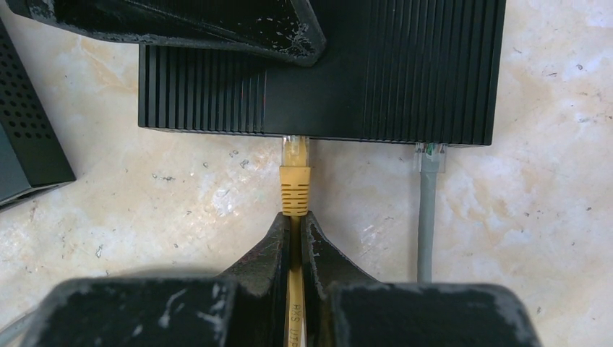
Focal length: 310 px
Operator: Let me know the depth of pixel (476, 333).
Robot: 1.2 inches
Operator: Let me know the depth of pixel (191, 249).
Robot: 6.1 inches
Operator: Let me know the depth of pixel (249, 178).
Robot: 6.0 inches
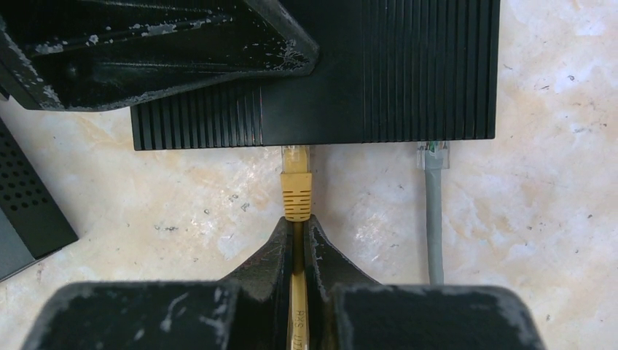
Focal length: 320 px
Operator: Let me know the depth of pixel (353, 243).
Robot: 6.0 inches
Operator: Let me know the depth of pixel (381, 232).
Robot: 6.0 inches
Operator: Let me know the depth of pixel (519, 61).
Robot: 5.6 inches
